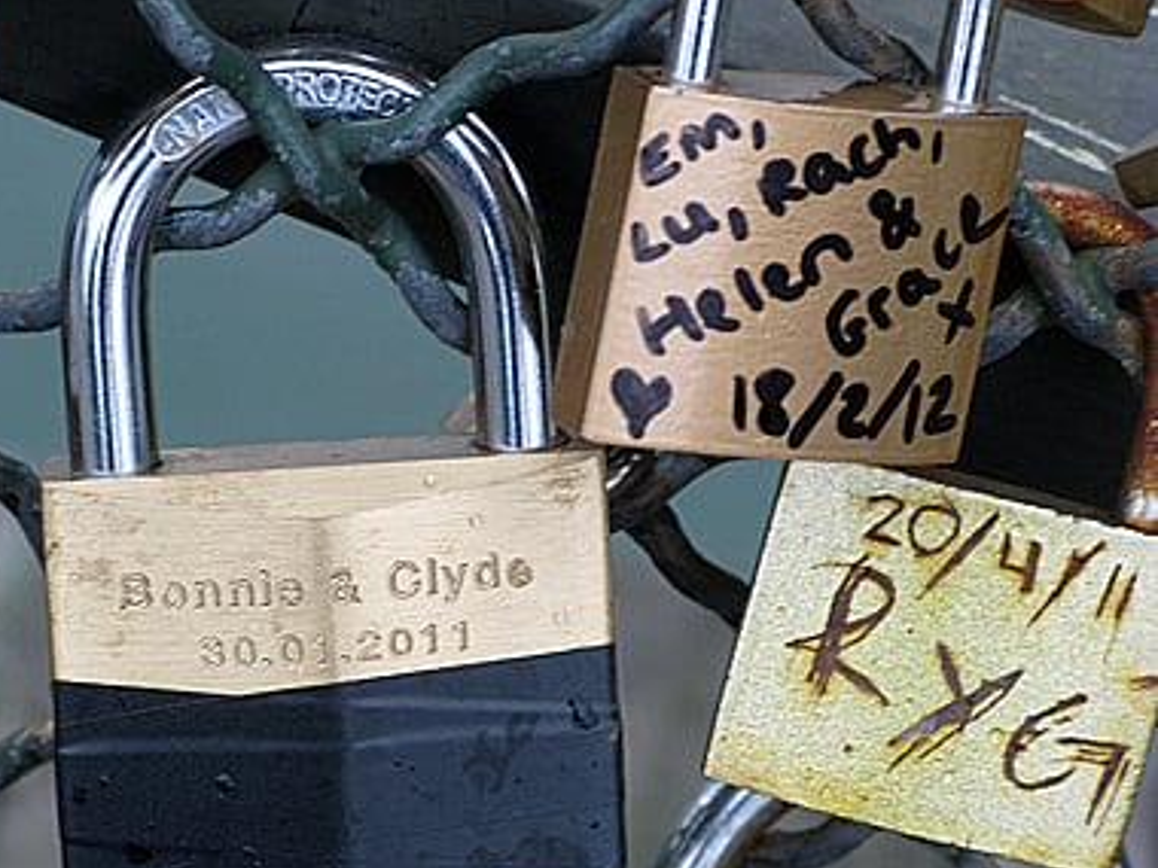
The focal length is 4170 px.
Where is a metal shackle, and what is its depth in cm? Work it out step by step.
Position in the image: (205, 135)
Opposite edges: (65, 269), (534, 239)
Apparent size = sqrt((534 - 65)**2 + (269 - 239)**2) = 470 px
True size ~ 3.5 cm
Depth = focal length * true size / apparent size = 4170 * 3.5 / 470 = 31.1 cm
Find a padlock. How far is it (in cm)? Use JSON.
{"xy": [324, 589], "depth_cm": 30.7}
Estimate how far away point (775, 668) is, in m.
0.308
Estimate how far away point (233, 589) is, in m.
0.307
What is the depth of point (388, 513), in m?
0.308
